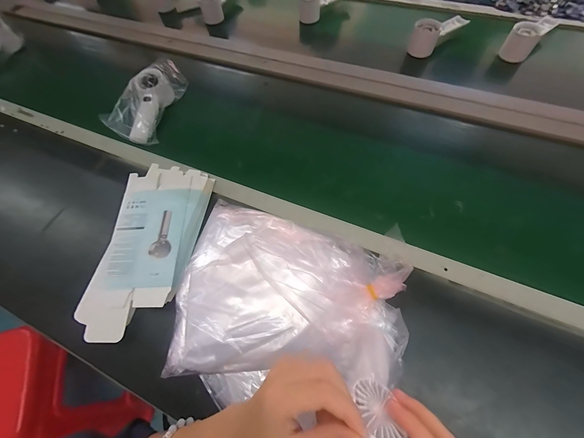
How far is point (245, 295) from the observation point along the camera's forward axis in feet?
1.18

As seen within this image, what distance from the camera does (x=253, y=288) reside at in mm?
360

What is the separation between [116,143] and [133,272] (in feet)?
0.98

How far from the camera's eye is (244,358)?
340 millimetres

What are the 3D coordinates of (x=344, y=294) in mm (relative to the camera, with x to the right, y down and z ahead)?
(66, 96, 329)

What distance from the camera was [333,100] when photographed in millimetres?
527

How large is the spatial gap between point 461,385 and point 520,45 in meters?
0.68

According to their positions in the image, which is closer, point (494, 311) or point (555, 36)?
point (494, 311)

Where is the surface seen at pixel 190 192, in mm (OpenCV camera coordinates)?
(-170, -44, 432)

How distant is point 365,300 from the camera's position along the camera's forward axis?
1.066 ft

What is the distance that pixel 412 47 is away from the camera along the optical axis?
597mm

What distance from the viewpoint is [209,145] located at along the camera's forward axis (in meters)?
0.52

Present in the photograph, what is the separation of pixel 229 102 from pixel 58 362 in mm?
750

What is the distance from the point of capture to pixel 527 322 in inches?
13.01

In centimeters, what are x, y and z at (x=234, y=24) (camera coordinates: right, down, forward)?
(-16.8, -56.7, 75.5)

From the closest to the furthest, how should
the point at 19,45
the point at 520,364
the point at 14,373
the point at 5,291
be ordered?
the point at 520,364 → the point at 5,291 → the point at 14,373 → the point at 19,45

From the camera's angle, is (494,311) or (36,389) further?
(36,389)

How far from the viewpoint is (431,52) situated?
592mm

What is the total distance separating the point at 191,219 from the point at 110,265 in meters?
0.13

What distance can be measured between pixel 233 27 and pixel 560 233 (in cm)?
90.3

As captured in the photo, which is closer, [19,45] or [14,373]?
[14,373]

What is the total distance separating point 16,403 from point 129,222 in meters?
0.58

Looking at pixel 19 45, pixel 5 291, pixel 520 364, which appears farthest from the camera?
pixel 19 45
